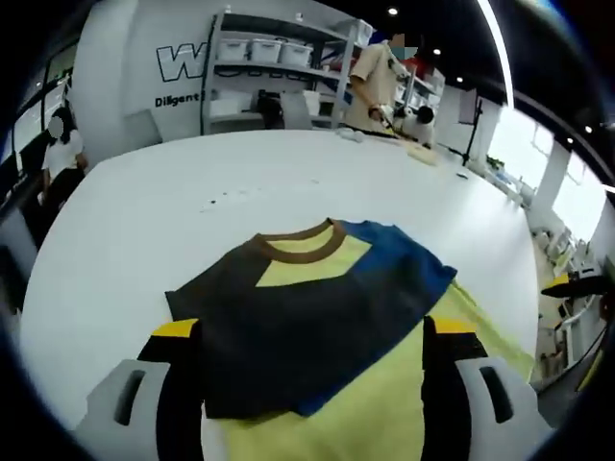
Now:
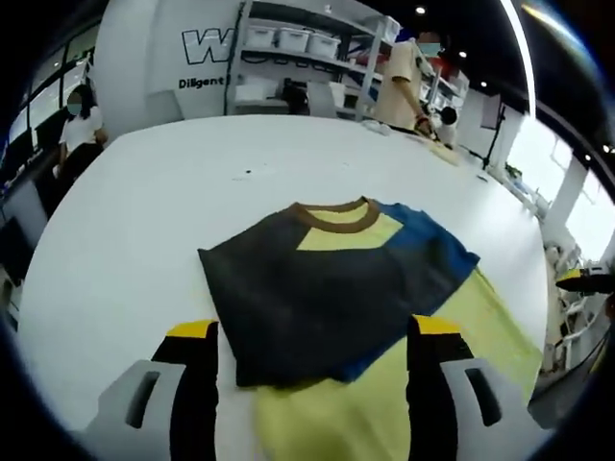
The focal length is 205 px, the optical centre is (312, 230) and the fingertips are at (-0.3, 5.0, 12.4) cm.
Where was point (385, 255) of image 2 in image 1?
[350, 283]
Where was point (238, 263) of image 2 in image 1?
[202, 304]
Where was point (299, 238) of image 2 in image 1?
[259, 274]
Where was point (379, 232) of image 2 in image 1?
[343, 258]
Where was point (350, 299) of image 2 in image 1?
[310, 334]
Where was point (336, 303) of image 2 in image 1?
[296, 340]
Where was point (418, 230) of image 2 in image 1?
[388, 249]
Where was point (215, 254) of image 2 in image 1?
[181, 295]
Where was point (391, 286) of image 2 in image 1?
[357, 315]
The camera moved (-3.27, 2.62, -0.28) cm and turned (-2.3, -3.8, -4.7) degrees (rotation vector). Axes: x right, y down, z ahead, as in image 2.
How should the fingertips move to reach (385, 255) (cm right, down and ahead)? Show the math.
In image 1: (350, 283)
Lens distortion: too large to triangulate
Depth ~ 22.9 cm
Right of the camera ~ 8.6 cm
Down from the camera ~ 3.0 cm
From the fingertips = (right, down, depth) - fingertips = (8.6, 3.0, 22.9) - (-0.3, 5.0, 12.4) = (8.9, -2.0, 10.5) cm
Between the fingers? no
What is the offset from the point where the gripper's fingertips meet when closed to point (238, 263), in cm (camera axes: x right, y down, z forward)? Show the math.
In image 1: (202, 304)
Lens distortion: too large to triangulate
Depth ~ 18.6 cm
Right of the camera ~ -7.1 cm
Down from the camera ~ 3.2 cm
From the fingertips = (right, down, depth) - fingertips = (-7.1, 3.2, 18.6) - (-0.3, 5.0, 12.4) = (-6.8, -1.8, 6.2) cm
Between the fingers? no
